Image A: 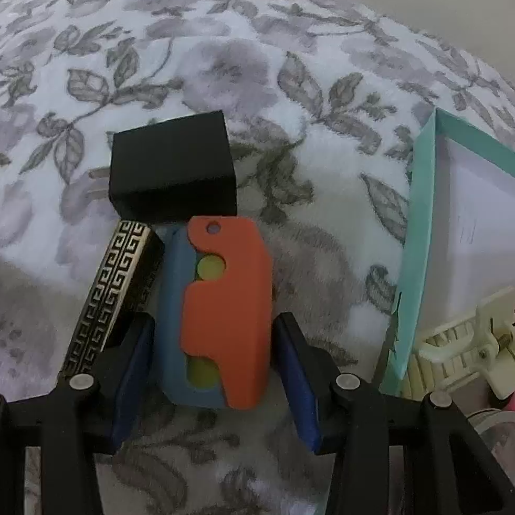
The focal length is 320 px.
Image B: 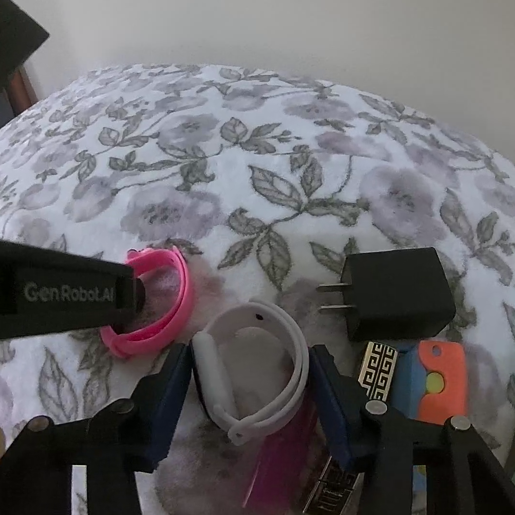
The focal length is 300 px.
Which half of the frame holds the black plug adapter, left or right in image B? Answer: Right
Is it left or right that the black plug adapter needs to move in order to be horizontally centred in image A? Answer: Right
